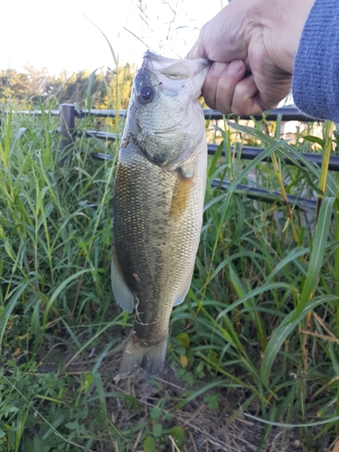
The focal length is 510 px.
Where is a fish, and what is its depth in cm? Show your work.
Pixel: (157, 202)
Edge pixels: (141, 371), (171, 59)
Apparent size = sqrt((171 - 141)^2 + (371 - 59)^2) = 313 px
Physical size ≈ 37.0 cm
Distance from the camera = focal length * physical size / apparent size = 510 * 37.0 / 313 = 60.3 cm
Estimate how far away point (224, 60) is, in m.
0.649
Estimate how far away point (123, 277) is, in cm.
63.0
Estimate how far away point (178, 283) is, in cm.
62.8
